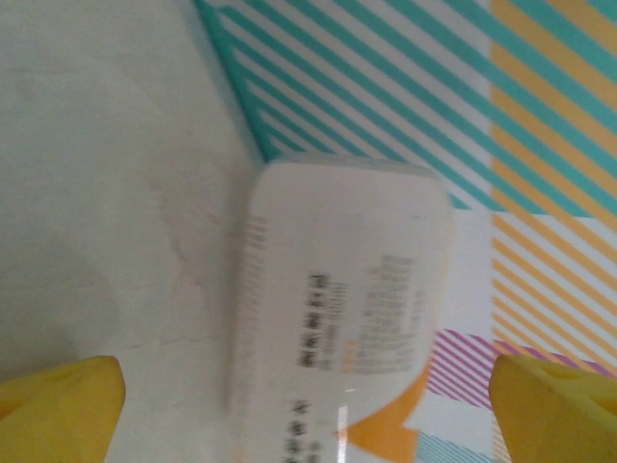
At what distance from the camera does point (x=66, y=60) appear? Somewhere near 0.086m.
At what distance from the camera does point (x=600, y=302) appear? Somewhere near 0.146m.
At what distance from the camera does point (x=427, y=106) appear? Somewhere near 0.122m.
